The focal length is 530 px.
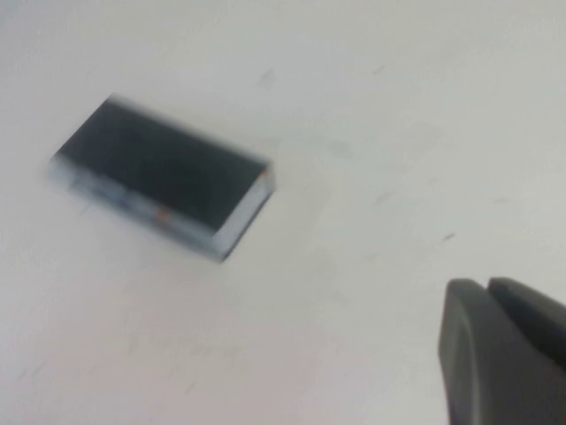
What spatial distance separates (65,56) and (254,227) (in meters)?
0.290

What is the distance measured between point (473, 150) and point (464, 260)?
0.344ft

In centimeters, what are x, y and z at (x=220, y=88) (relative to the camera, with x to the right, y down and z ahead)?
(-5.1, -12.1, 49.7)

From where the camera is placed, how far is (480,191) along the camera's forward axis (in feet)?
1.360

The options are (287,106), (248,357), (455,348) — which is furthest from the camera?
(287,106)

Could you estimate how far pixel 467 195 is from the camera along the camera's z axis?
414 mm

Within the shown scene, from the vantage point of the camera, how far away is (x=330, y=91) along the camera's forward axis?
1.597 ft

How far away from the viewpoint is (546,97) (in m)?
0.458

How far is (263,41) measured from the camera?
52.9cm

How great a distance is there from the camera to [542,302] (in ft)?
0.337

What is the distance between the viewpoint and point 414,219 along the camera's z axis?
1.339 feet

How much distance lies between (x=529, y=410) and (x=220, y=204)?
32.6 centimetres

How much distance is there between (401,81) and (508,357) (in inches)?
17.27

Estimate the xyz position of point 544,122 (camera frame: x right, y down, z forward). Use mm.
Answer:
(222, -79, 444)

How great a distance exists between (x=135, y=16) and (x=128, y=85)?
0.103 metres

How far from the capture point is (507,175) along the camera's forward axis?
420 mm

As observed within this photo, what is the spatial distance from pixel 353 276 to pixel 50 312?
0.746 feet

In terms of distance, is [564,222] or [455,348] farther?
[564,222]

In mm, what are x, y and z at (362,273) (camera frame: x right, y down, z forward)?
(63, 40, 388)

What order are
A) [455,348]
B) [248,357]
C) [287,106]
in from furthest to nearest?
1. [287,106]
2. [248,357]
3. [455,348]

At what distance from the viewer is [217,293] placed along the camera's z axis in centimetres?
39.3

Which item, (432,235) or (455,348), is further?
(432,235)

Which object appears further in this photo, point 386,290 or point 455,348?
point 386,290
